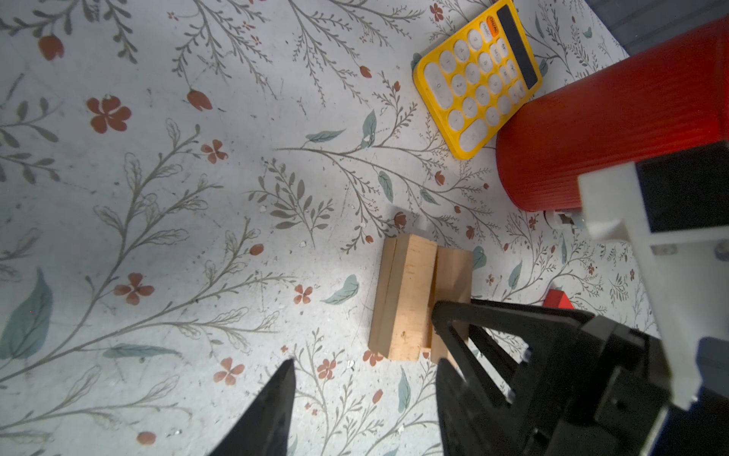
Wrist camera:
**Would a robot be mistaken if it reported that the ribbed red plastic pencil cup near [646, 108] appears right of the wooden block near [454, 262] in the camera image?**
no

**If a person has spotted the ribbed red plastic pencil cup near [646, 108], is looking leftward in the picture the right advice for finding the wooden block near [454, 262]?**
yes

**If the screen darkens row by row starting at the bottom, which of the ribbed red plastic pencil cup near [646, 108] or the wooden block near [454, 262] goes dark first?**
the wooden block

